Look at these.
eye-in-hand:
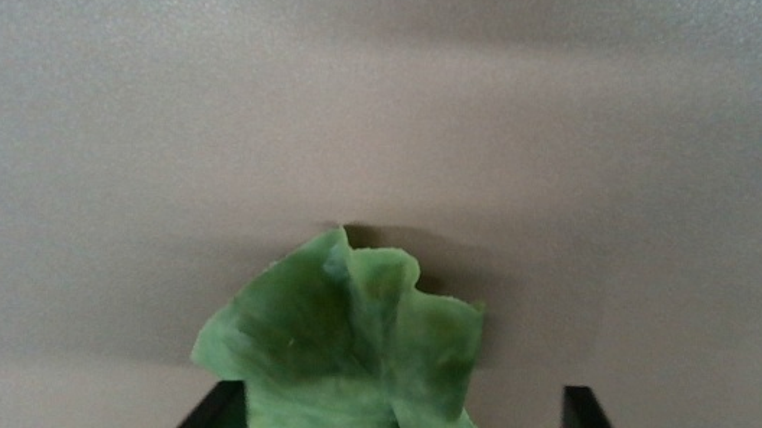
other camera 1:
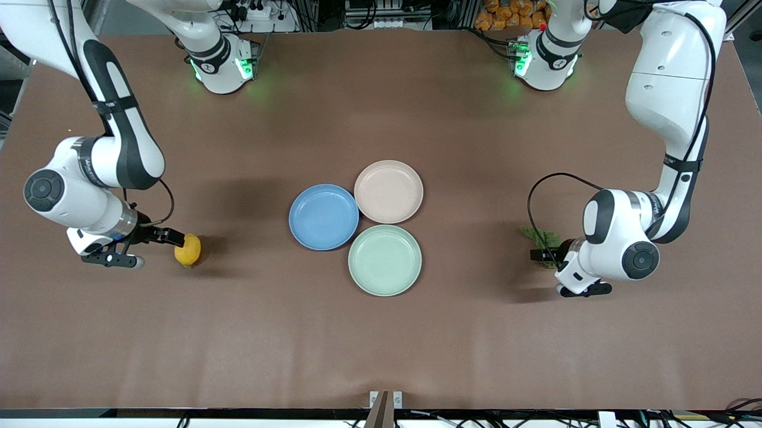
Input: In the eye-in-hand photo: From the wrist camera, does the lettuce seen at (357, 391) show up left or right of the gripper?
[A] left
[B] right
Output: A
